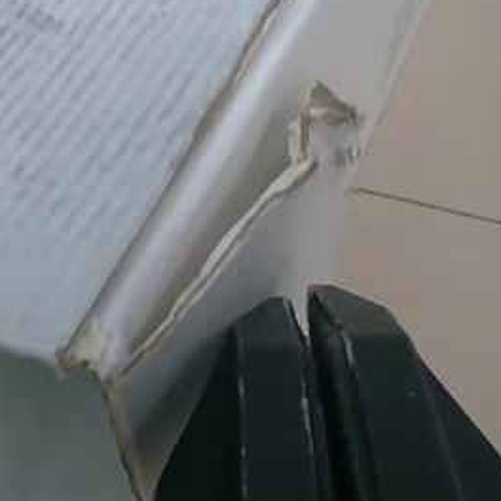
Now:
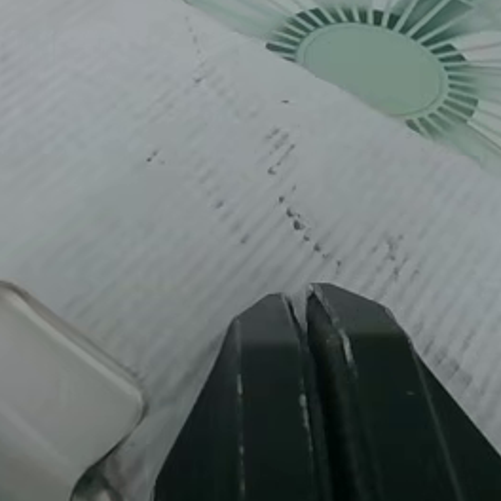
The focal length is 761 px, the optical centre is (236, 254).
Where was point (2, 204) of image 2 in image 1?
out of view
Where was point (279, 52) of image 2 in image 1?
out of view
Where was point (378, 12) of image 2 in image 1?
out of view
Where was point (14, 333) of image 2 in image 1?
out of view
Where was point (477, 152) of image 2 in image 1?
out of view
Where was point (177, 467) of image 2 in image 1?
on the gripper
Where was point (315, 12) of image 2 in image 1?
out of view
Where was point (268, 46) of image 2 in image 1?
out of view
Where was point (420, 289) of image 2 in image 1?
out of view
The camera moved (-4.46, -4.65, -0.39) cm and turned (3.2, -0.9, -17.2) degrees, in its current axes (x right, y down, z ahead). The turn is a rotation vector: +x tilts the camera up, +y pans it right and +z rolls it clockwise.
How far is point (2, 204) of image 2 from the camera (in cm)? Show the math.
Match in image 1: out of view, so can't triangulate
Estimated depth ≈ 11.5 cm
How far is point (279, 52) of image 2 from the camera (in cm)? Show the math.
Match in image 1: out of view, so can't triangulate
Estimated depth ≈ 15.0 cm
